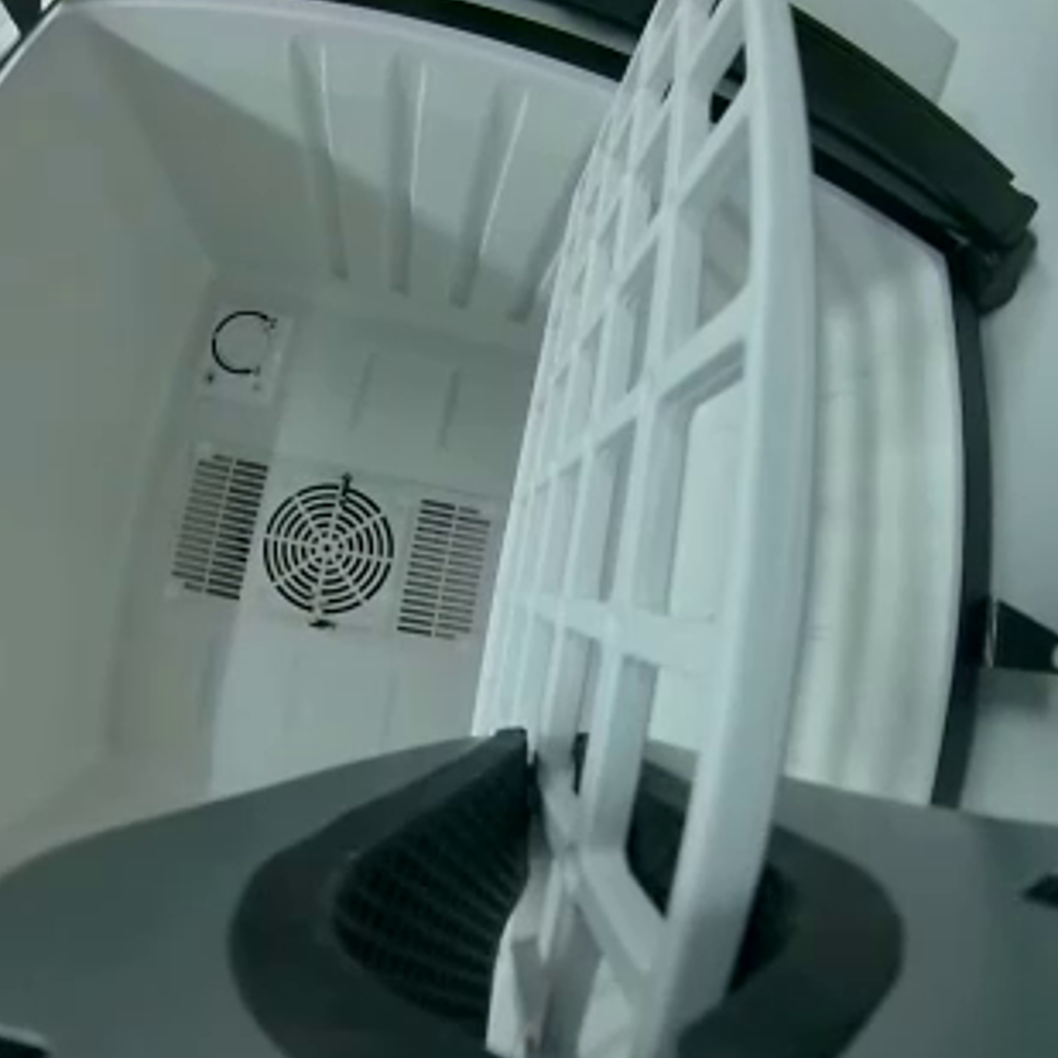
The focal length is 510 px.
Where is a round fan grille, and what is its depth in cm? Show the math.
Pixel: (330, 546)
Opposite edges: (284, 503), (376, 595)
Span in the image = √((376 − 284)² + (595 − 503)²) = 130 px
Actual span ≈ 8.5 cm
Depth = focal length × actual span / span in the image = 510 × 8.5 / 130 = 33.3 cm
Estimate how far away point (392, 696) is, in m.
0.312
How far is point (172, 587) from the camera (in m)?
0.288
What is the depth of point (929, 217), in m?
0.189
